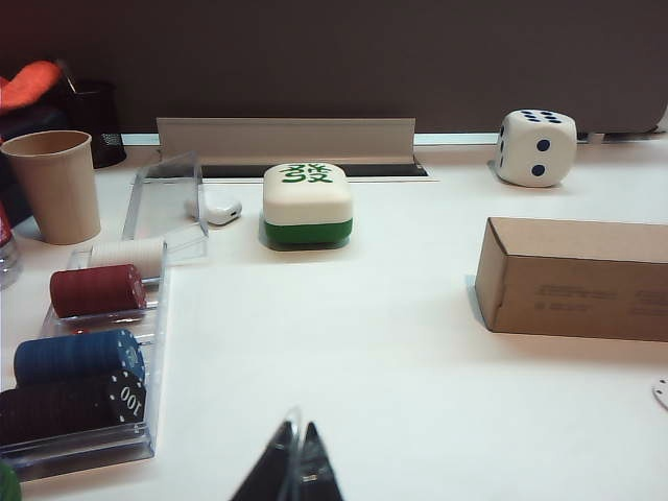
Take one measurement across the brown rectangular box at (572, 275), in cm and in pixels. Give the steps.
Physical size ~ 8.8 cm
Opposite edges: (570, 335), (575, 221)
Apparent size = sqrt((575 - 570)**2 + (335 - 221)**2) = 114 px
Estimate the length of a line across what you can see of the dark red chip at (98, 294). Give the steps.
Physical size ~ 3.2 cm
Opposite edges: (95, 267), (100, 312)
Apparent size = sqrt((100 - 95)**2 + (312 - 267)**2) = 45 px
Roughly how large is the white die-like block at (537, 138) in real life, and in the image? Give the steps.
Physical size ~ 10.1 cm
Opposite edges: (530, 186), (542, 110)
Apparent size = sqrt((542 - 530)**2 + (186 - 110)**2) = 77 px
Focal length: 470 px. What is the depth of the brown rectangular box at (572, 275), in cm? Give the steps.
Depth = focal length * physical size / apparent size = 470 * 8.8 / 114 = 36.3 cm
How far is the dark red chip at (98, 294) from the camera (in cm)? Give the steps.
Depth = focal length * physical size / apparent size = 470 * 3.2 / 45 = 33.4 cm
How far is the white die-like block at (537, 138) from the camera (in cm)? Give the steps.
Depth = focal length * physical size / apparent size = 470 * 10.1 / 77 = 61.6 cm
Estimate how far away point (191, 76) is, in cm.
66.2
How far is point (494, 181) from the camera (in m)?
0.63
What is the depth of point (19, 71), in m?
0.64
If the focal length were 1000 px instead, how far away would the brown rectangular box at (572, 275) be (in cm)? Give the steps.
Depth = focal length * physical size / apparent size = 1000 * 8.8 / 114 = 77.2 cm
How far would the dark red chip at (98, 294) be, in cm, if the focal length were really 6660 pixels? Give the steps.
Depth = focal length * physical size / apparent size = 6660 * 3.2 / 45 = 473.6 cm
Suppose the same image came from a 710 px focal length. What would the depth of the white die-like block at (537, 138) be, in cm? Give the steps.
Depth = focal length * physical size / apparent size = 710 * 10.1 / 77 = 93.1 cm
